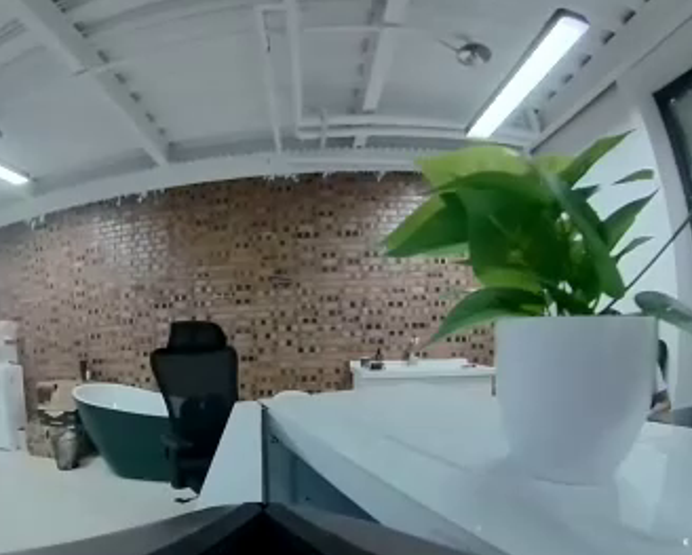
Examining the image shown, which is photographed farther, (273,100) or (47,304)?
(47,304)

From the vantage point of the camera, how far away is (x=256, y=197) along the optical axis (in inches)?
108.53

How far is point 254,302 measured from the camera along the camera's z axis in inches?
101.38

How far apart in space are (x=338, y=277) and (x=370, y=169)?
0.997 m

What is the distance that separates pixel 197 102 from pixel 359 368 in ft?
8.045

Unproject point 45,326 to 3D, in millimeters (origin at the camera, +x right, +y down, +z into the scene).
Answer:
(-2987, 330, 2307)

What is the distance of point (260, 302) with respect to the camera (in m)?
2.581

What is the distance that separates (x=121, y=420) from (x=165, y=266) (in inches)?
55.31

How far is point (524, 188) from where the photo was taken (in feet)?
0.597

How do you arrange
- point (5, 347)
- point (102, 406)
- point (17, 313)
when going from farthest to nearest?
1. point (17, 313)
2. point (5, 347)
3. point (102, 406)

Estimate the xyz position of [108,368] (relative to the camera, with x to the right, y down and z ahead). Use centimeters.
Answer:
(-215.8, 75.2, 231.1)

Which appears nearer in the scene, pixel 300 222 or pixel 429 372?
pixel 429 372

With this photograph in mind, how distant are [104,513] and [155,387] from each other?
4.118 feet

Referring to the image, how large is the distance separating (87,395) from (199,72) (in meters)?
2.590

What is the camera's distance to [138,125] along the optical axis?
2179 millimetres

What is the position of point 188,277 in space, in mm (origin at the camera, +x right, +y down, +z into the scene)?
(-1339, -43, 2555)

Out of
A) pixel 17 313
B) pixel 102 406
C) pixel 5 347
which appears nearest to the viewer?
pixel 102 406

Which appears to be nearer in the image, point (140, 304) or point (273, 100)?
point (273, 100)

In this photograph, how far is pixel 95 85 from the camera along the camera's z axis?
1618 millimetres

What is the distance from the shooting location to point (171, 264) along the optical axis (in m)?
2.560

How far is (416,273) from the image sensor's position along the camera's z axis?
109.61 inches

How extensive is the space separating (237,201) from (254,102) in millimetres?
834

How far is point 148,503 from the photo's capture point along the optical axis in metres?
1.415
